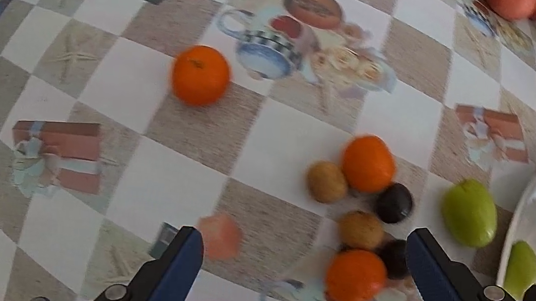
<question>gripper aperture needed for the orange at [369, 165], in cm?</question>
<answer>3.1 centimetres</answer>
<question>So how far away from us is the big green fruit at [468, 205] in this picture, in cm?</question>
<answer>18.1 centimetres</answer>
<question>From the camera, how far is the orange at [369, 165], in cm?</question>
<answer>17.7 centimetres</answer>
